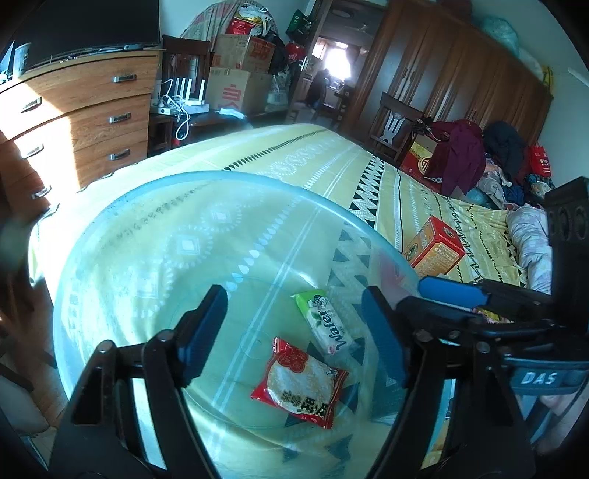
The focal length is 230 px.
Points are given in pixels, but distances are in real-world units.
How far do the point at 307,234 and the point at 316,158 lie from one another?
1.685 ft

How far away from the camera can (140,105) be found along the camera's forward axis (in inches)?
27.85

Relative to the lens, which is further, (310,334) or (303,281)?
(303,281)

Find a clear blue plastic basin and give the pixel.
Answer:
(122, 206)

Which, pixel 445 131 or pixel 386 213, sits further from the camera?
pixel 445 131

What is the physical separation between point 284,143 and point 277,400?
0.771 metres

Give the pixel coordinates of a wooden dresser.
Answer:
[92,122]

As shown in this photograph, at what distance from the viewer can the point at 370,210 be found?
0.609m

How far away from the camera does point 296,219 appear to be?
0.323 m

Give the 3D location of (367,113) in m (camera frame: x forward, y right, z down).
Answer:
(1.758, 0.696, -1.101)

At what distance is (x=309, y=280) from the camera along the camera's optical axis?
339 mm

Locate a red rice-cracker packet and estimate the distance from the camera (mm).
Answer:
[300,383], 197 mm

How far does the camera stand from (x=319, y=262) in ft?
1.112

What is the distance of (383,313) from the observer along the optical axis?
3.39 inches

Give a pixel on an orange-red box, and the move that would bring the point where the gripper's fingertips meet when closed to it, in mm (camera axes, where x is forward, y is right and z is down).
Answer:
(434,247), offset (195, 244, -13)

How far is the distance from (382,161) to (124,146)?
133.5cm

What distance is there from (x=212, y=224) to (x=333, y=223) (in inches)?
7.03

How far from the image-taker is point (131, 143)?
31.03 inches

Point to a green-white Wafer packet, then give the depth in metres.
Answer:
[326, 321], 0.274 metres

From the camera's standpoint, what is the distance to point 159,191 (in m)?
0.199

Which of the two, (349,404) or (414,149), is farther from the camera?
(414,149)

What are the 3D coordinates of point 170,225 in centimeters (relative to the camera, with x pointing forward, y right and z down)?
(31.3, -18.5, -1.4)
